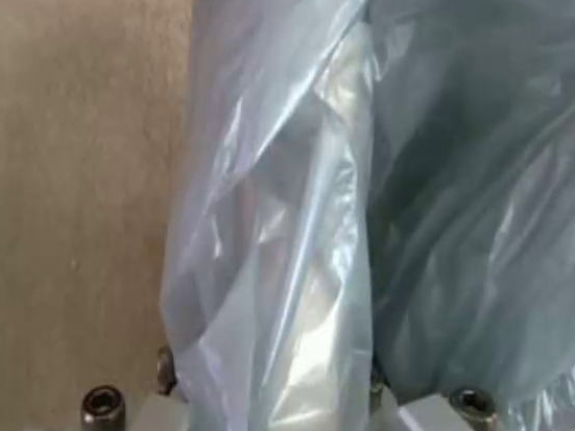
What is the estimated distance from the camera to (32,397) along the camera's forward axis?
28.9 cm

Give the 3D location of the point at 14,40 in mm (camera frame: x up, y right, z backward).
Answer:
(93, -192, -338)

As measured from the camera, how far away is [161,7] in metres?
0.38

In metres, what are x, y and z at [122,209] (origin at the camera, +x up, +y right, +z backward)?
(0.003, -0.111, -0.334)

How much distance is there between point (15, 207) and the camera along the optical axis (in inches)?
12.30

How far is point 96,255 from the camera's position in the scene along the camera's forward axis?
32.1cm

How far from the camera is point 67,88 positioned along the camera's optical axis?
34.2 centimetres

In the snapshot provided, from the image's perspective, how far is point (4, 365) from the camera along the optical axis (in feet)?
0.94

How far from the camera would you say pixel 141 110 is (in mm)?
354

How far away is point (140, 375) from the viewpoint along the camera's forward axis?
309 mm

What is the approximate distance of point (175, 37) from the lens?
14.82 inches
